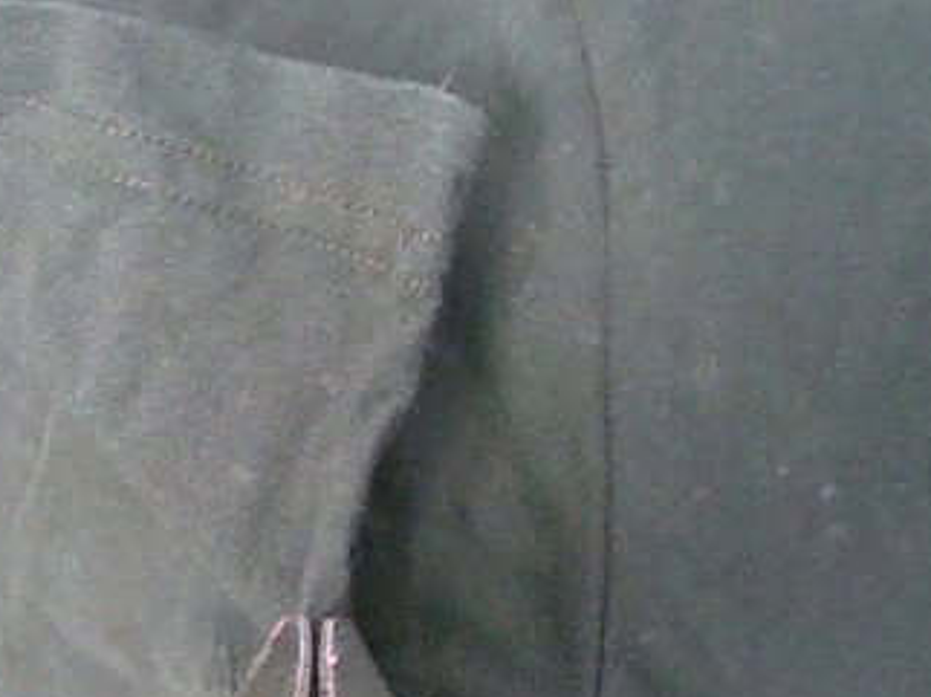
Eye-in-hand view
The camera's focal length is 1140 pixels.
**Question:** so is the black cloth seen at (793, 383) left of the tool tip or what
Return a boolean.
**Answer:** false

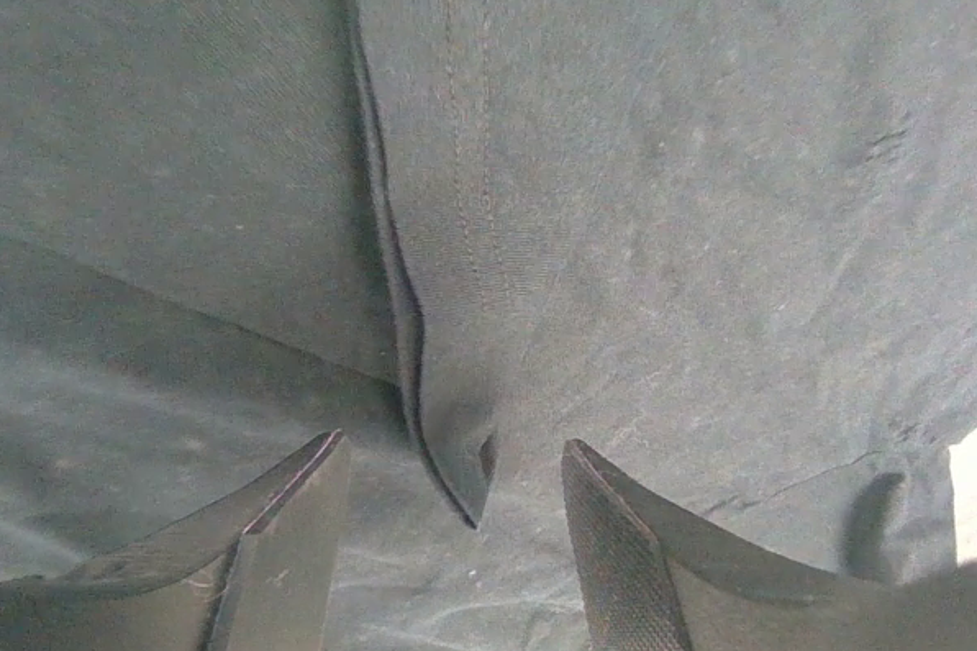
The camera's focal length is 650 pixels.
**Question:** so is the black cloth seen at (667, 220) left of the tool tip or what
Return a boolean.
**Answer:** false

